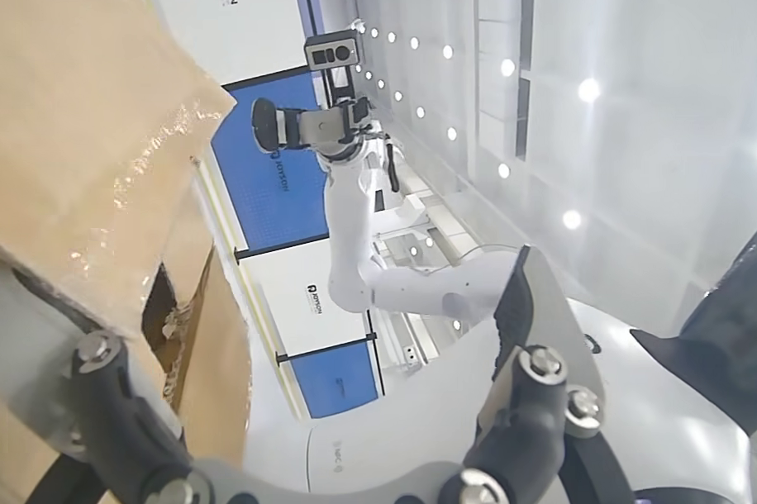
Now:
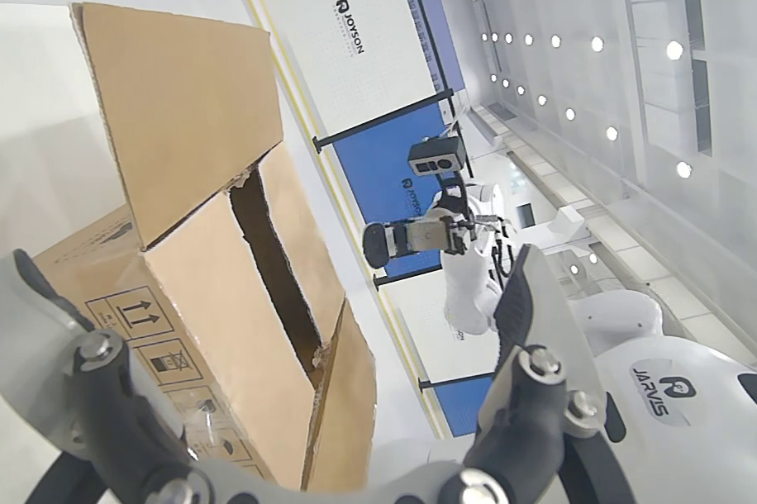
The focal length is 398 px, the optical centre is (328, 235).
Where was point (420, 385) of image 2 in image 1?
[277, 359]
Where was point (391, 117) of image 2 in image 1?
[260, 81]
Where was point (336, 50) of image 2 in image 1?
out of view
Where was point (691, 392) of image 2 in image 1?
[596, 348]
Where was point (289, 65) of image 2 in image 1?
[146, 3]
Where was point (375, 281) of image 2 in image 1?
[236, 254]
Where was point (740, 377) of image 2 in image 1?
[631, 331]
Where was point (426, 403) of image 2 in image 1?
[282, 377]
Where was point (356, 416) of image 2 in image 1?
[228, 404]
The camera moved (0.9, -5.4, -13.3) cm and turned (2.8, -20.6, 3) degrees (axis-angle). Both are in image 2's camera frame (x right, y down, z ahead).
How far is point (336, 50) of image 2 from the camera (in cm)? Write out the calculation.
In image 1: out of view, so can't triangulate
Depth by eye: about 295.0 cm
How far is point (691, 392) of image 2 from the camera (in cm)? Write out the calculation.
In image 1: (596, 348)
Lens distortion: too large to triangulate
Depth by eye: about 41.0 cm
